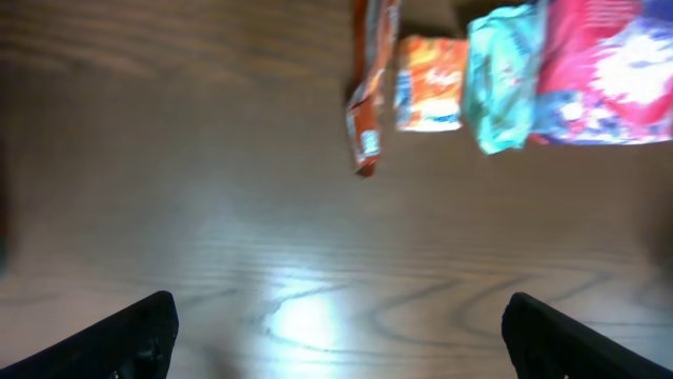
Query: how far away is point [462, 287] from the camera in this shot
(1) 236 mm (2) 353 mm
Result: 2
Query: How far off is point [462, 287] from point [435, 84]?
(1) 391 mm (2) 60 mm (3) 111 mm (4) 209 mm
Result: 4
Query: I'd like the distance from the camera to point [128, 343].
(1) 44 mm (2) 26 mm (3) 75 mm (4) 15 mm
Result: 3
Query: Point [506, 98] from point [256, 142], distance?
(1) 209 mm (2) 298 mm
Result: 1
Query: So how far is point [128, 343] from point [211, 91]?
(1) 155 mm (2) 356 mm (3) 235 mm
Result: 3
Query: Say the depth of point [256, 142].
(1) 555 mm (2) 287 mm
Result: 2
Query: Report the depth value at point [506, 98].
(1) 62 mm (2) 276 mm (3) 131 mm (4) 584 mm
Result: 2
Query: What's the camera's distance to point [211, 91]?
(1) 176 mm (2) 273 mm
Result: 2
